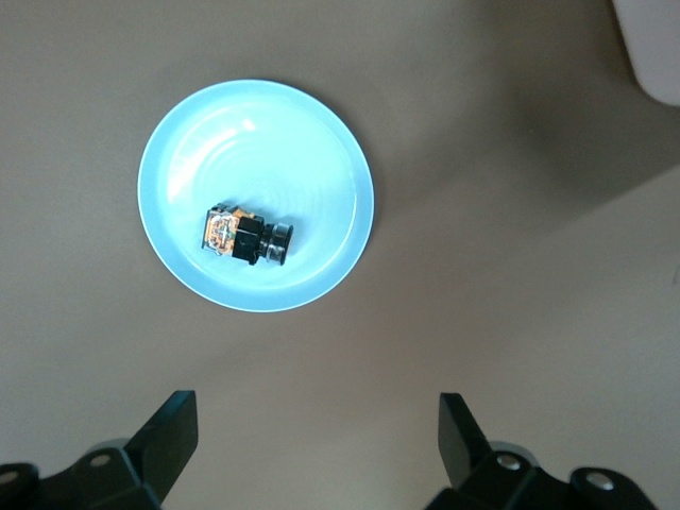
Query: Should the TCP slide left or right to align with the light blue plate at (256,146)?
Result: left
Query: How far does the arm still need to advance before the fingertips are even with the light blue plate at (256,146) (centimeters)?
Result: 17.2 centimeters
